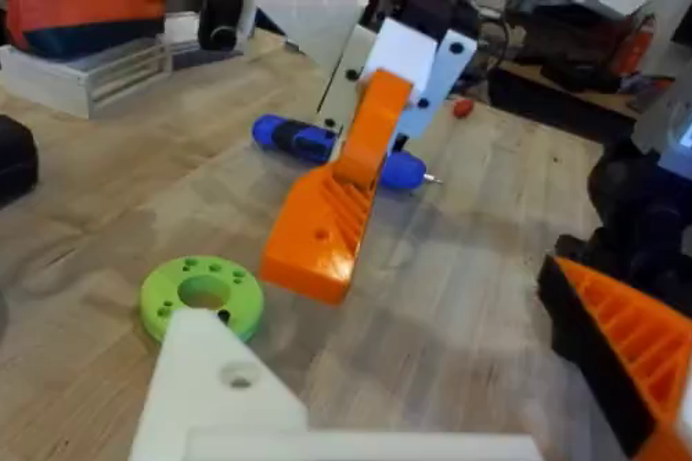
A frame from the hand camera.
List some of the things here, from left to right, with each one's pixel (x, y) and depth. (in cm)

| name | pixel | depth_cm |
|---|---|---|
| green plastic ring | [226, 287] | 38.3 |
| blue electric screwdriver | [402, 170] | 55.8 |
| small red object | [464, 107] | 83.7 |

